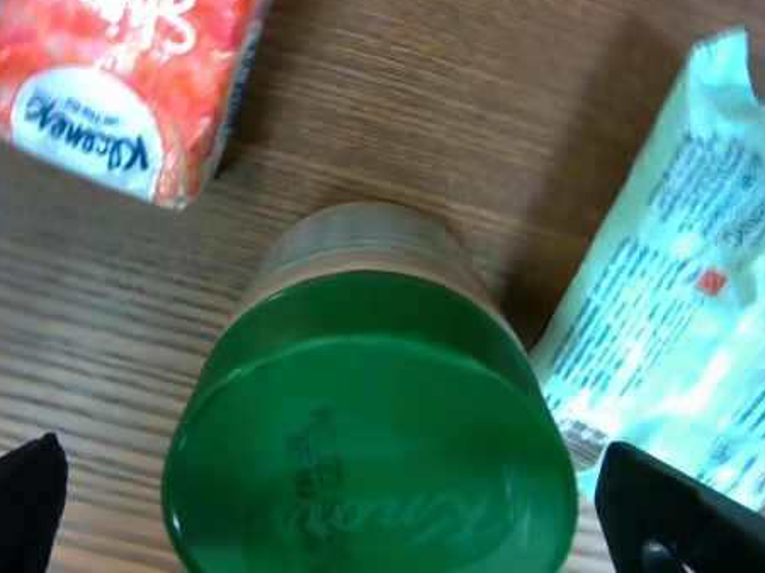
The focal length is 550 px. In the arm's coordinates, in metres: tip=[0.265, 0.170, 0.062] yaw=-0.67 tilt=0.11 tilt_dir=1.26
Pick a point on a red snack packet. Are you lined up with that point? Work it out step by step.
Red snack packet: pixel (123, 36)
Spot straight below the gripper: (330, 467)
Gap right in the picture: about -0.047 m
Gap up in the picture: about 0.072 m
Picture right, in the arm's axes = (cos(yaw), sin(yaw)) = (cos(-0.67), sin(-0.67)) = (0.784, -0.621)
Picture up, in the arm's axes = (-sin(yaw), cos(yaw)) = (0.621, 0.784)
Move = gap right * picture right + gap up * picture up = -0.047 * (0.784, -0.621) + 0.072 * (0.621, 0.784) = (0.008, 0.086) m
Target = tip + move = (0.265, 0.170) + (0.008, 0.086) = (0.273, 0.256) m
Length of the move = sqrt(0.008^2 + 0.086^2) = 0.086 m
Lined up (within 0.02 m)? 0.086 >= 0.02, so no
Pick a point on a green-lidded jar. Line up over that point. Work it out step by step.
Green-lidded jar: pixel (368, 454)
Spot straight below the gripper: (330, 467)
Gap right in the picture: about 0.006 m
Gap up in the picture: about 0.011 m
Picture right, in the arm's axes = (cos(yaw), sin(yaw)) = (cos(-0.67), sin(-0.67)) = (0.784, -0.621)
Picture up, in the arm's axes = (-sin(yaw), cos(yaw)) = (0.621, 0.784)
Move = gap right * picture right + gap up * picture up = 0.006 * (0.784, -0.621) + 0.011 * (0.621, 0.784) = (0.012, 0.005) m
Target = tip + move = (0.265, 0.170) + (0.012, 0.005) = (0.277, 0.175) m
Length of the move = sqrt(0.012^2 + 0.005^2) = 0.013 m
Lined up before the move (within 0.02 m)? 0.013 < 0.02, so yes
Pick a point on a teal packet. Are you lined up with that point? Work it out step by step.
Teal packet: pixel (708, 349)
Spot straight below the gripper: (330, 467)
Gap right in the picture: about 0.090 m
Gap up in the picture: about 0.001 m
Picture right, in the arm's axes = (cos(yaw), sin(yaw)) = (cos(-0.67), sin(-0.67)) = (0.784, -0.621)
Picture up, in the arm's axes = (-sin(yaw), cos(yaw)) = (0.621, 0.784)
Move = gap right * picture right + gap up * picture up = 0.090 * (0.784, -0.621) + 0.001 * (0.621, 0.784) = (0.071, -0.055) m
Target = tip + move = (0.265, 0.170) + (0.071, -0.055) = (0.336, 0.115) m
Length of the move = sqrt(0.071^2 + (-0.055)^2) = 0.090 m
Lined up (within 0.02 m)? 0.090 >= 0.02, so no
